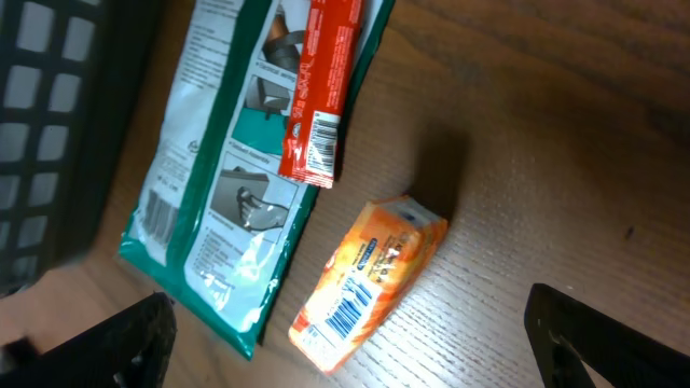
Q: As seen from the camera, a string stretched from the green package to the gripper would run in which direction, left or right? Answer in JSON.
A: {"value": "right"}
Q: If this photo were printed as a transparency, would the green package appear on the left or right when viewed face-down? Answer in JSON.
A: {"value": "right"}
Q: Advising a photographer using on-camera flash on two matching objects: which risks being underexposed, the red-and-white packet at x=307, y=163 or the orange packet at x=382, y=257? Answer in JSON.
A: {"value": "the red-and-white packet"}
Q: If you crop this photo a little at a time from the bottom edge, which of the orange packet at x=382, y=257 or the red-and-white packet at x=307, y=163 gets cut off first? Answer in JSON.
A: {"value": "the orange packet"}
